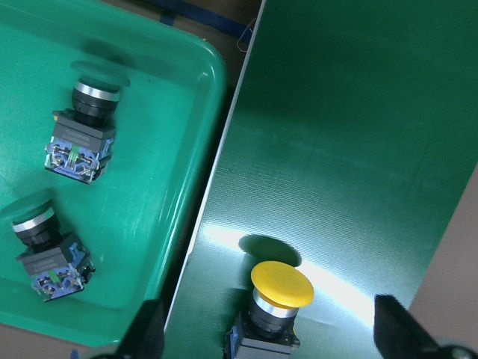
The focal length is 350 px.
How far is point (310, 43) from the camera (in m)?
0.189
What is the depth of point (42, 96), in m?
0.255
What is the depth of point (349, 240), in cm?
21.7
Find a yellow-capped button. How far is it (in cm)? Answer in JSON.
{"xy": [278, 280], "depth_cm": 20.6}
